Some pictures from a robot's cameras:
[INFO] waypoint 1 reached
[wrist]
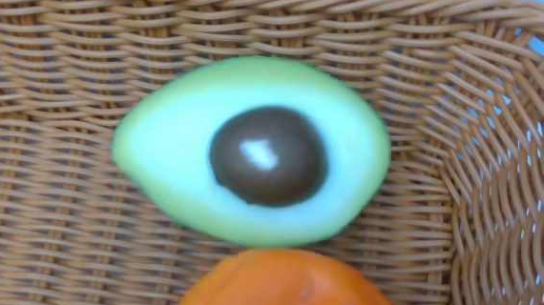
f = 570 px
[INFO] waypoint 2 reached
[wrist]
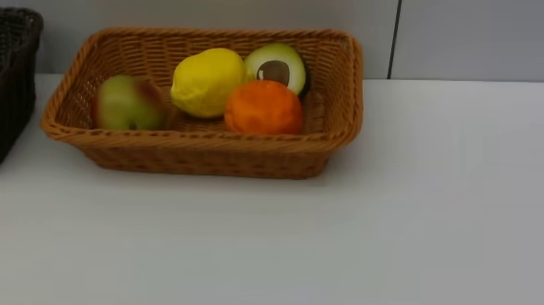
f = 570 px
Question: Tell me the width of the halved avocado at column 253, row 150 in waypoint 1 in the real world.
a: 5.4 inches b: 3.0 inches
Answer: b

